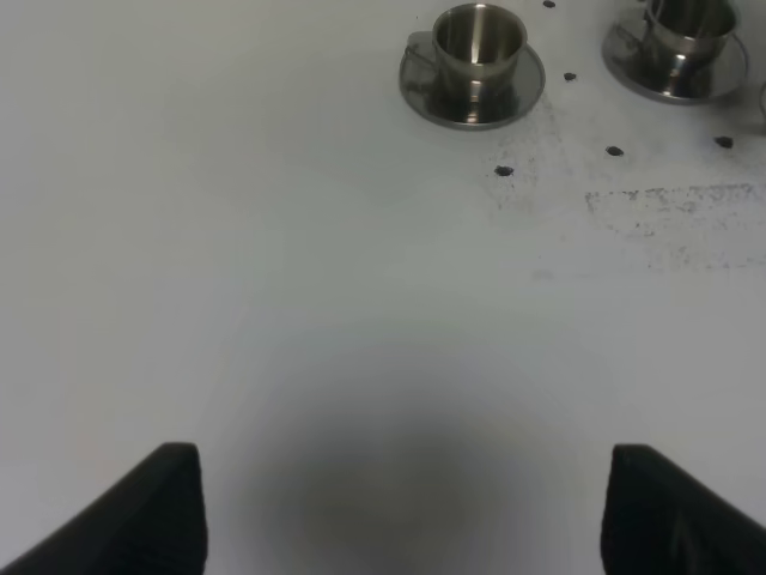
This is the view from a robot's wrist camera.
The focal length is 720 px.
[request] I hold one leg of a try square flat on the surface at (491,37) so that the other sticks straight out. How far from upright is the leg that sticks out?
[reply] about 50°
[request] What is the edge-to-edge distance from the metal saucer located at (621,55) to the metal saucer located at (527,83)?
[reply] about 1.7 in
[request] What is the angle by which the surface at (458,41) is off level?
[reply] about 49°
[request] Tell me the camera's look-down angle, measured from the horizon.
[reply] about 58°
